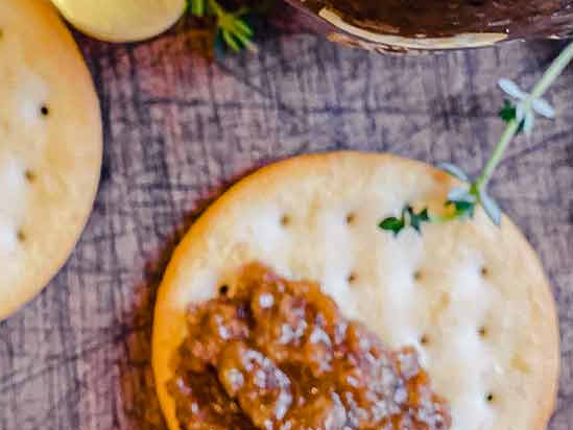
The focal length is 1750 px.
How far back from the lens is the round cracker at (385,291)? Give it in cm. Round it. -> 26 cm
